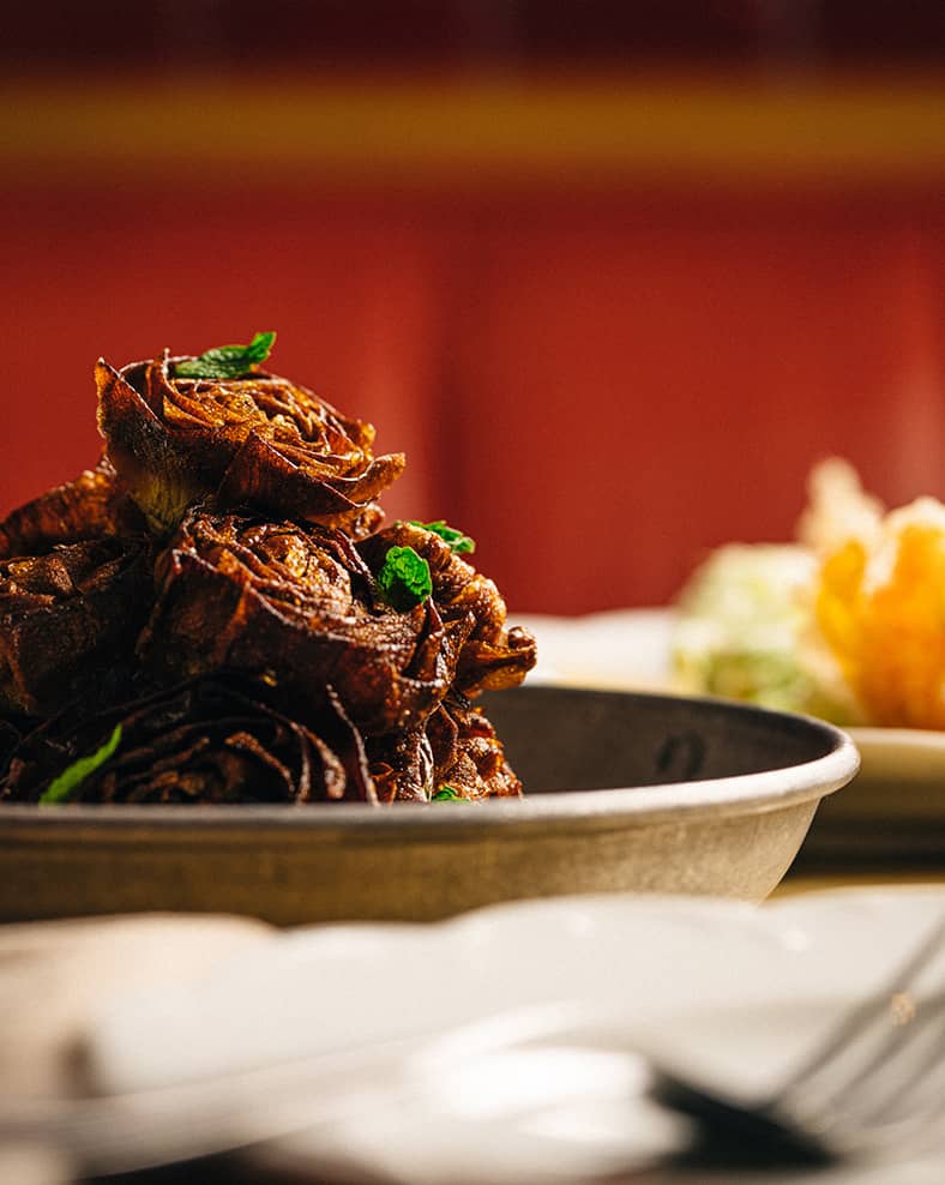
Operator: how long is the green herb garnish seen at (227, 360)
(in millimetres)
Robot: 27 millimetres
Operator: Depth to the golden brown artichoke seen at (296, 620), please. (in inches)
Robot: 19.5 inches
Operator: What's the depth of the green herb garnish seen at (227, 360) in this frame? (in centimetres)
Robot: 57.4 centimetres
